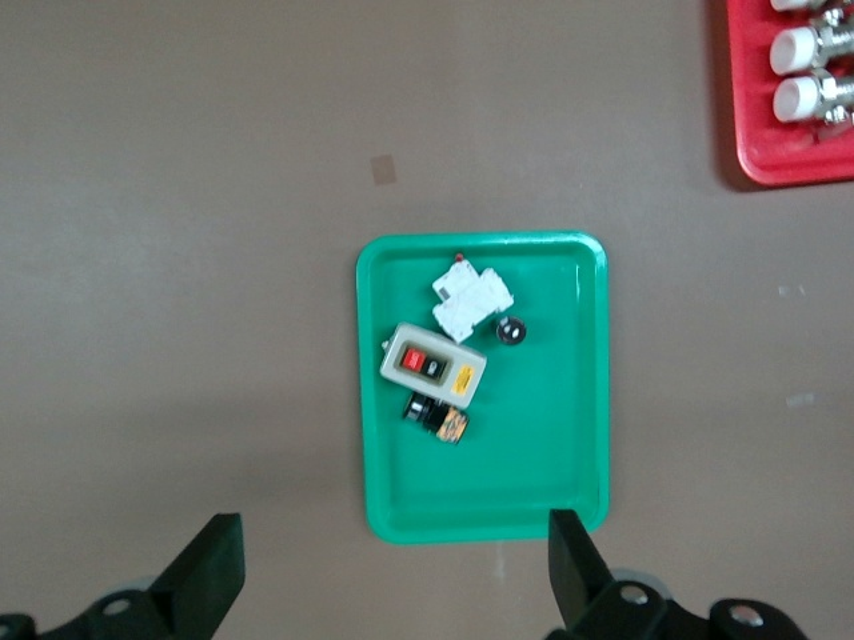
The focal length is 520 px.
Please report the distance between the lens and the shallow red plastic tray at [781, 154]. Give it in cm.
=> That's 56.2cm.
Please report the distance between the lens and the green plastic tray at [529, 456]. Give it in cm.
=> That's 58.0cm.
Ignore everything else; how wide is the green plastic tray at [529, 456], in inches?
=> The green plastic tray at [529, 456]: about 10.3in.
